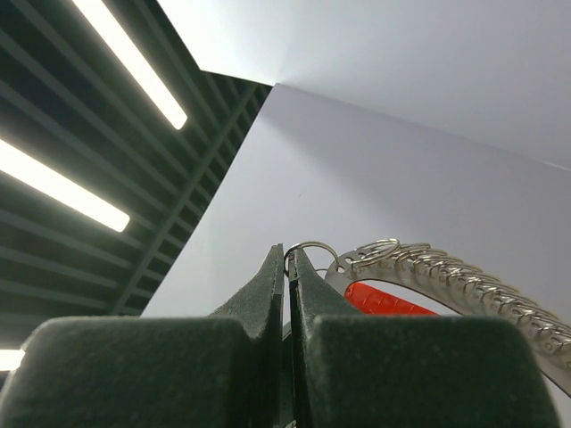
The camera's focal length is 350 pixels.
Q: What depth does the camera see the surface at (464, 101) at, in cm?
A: 73.1 centimetres.
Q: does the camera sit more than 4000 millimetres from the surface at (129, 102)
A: No.
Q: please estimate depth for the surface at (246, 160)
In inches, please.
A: 37.1 inches.
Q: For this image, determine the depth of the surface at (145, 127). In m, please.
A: 1.986 metres.
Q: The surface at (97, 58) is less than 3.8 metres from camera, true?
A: Yes.
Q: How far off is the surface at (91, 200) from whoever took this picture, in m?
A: 1.823 metres.
